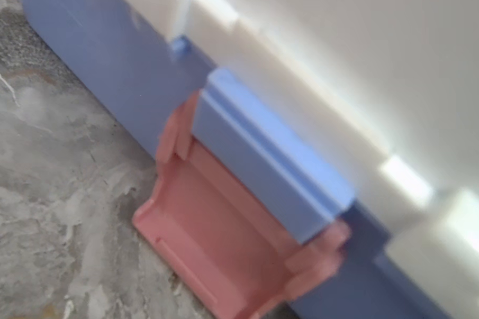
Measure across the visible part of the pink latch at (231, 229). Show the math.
Physical span ≈ 4.7 cm
Opposite edges: (156, 164), (305, 293)
Span in pixels = √((305 - 156)² + (293 - 164)²) = 197 px
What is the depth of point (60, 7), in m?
0.116
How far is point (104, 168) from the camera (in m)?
0.131
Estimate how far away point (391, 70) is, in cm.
4.9
